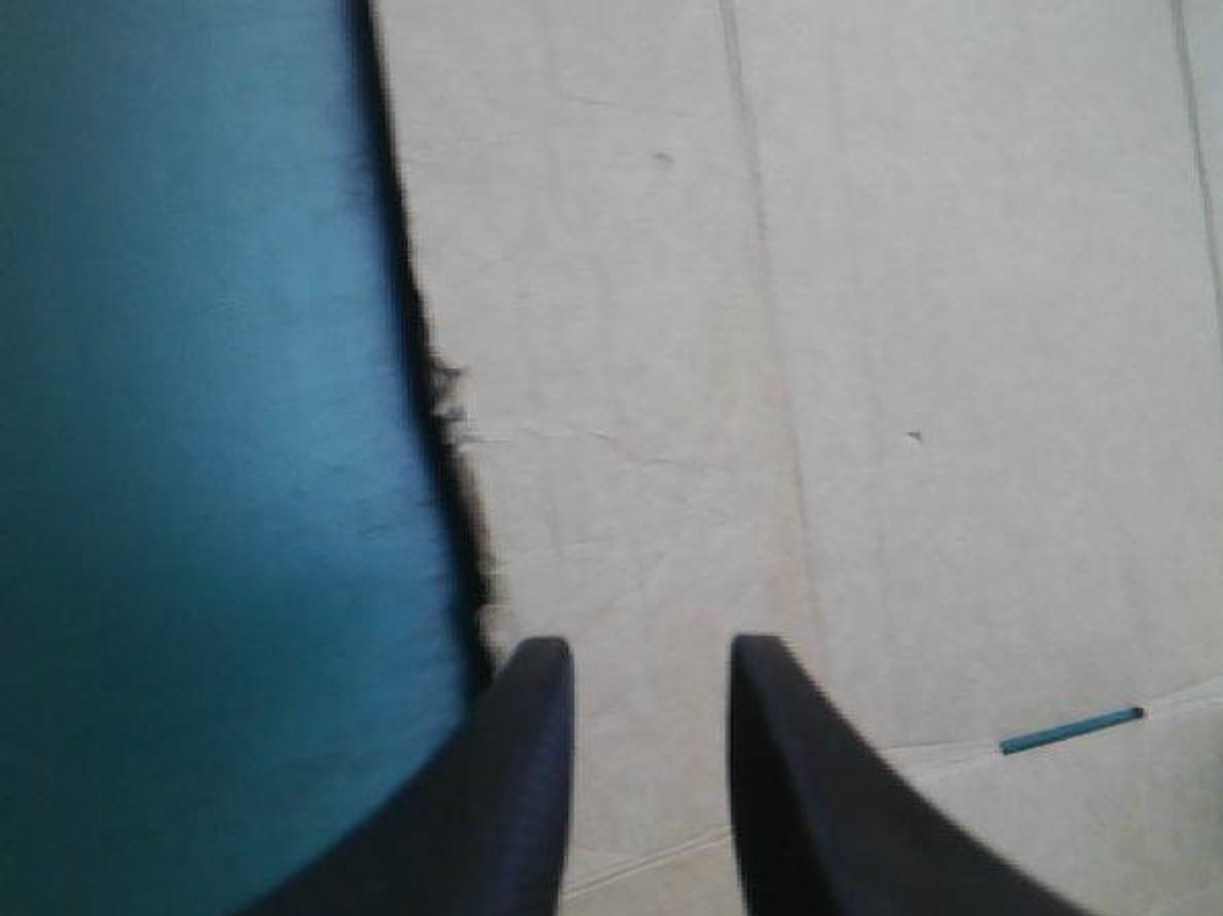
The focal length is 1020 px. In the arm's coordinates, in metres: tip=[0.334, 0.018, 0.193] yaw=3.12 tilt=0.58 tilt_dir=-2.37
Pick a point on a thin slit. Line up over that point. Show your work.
Thin slit: pixel (1071, 729)
Going straight down, the gripper lands at: (440, 611)
Offset right in the image ≈ 0.185 m
Offset up in the image ≈ -0.049 m
Image right, in the arm's axes = (cos(yaw), sin(yaw)) = (cos(3.12), sin(3.12)) = (-1.000, 0.022)
Image up, in the arm's axes = (-sin(yaw), cos(yaw)) = (-0.022, -1.000)
Move = offset right * image right + offset up * image up = 0.185 * (-1.000, 0.022) + (-0.049) * (-0.022, -1.000) = (-0.184, 0.053) m
Target = tip + move = (0.334, 0.018) + (-0.184, 0.053) = (0.150, 0.071) m
Distance to move = sqrt((-0.184)^2 + 0.053^2) = 0.191 m
Lined up before the move (within 0.02 m)? 0.191 >= 0.02, so no
